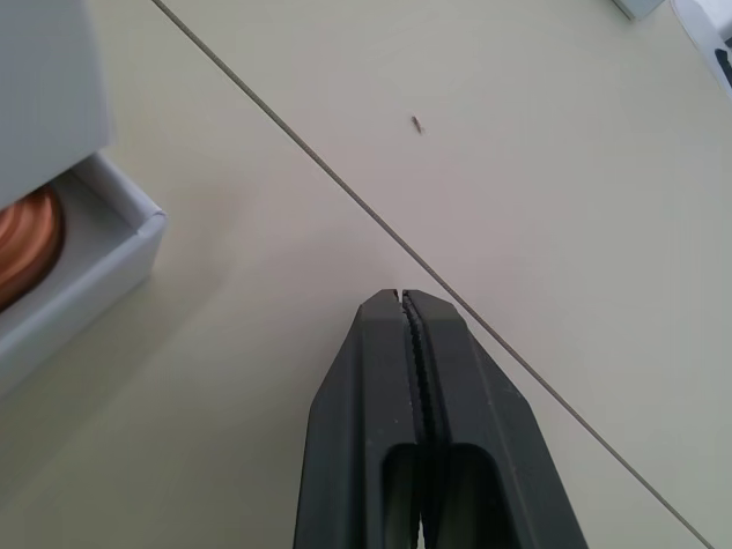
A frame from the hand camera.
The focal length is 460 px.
The point at [693, 533] appears at a camera distance of 14.1 cm.
The 3D distance between the point at [133, 299] and the white box seen at [124, 223] comes to 1.8 cm.
Between the point at [233, 134] and the point at [133, 299], the nearer to the camera turns out to be the point at [133, 299].
Comparing the point at [489, 334] and the point at [124, 221], the smaller distance from the camera belongs to the point at [124, 221].
